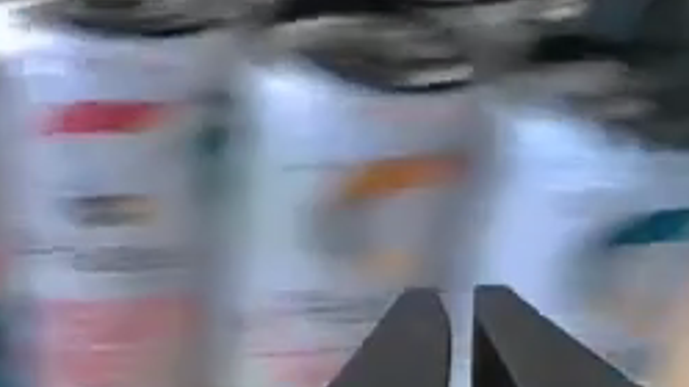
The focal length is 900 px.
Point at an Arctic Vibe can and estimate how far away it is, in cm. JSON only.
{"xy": [358, 103], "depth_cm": 17.2}
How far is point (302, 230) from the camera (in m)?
0.187
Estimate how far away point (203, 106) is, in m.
0.189
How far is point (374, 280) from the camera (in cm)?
19.2
